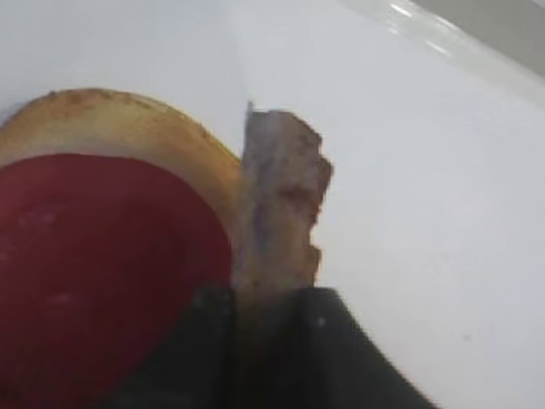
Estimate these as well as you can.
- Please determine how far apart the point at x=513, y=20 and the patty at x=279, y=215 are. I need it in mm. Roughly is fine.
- 153 millimeters
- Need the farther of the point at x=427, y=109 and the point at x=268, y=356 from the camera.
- The point at x=427, y=109
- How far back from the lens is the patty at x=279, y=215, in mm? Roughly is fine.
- 123 millimeters
